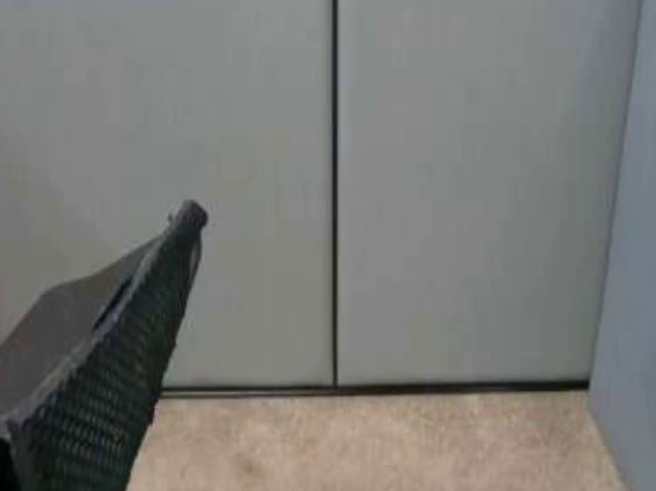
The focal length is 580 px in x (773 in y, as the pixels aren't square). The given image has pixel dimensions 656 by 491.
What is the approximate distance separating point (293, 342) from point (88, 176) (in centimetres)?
33.1

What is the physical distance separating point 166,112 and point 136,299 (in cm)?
73.3

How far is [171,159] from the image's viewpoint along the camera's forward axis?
2.679 ft

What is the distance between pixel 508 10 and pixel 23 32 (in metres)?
0.62

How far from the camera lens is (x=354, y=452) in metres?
0.82

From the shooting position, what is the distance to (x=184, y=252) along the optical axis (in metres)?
0.12

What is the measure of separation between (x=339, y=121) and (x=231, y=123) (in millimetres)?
144

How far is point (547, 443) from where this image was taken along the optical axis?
0.81 metres

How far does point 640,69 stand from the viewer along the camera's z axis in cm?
69.9

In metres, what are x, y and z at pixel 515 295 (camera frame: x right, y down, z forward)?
(0.288, 0.058, 0.856)

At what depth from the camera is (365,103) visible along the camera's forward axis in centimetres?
78.4

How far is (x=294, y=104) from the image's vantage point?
78.9cm

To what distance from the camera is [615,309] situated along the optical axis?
2.522 ft

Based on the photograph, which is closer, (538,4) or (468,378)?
(538,4)

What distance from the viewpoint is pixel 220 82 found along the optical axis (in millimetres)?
783

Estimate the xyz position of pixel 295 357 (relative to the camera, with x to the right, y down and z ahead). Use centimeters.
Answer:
(-4.7, 13.0, 90.4)

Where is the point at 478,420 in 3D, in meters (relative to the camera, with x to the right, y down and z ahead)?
(0.231, 0.201, 0.858)

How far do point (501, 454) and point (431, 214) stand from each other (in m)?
0.28

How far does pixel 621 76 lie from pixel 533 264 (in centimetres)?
23.7
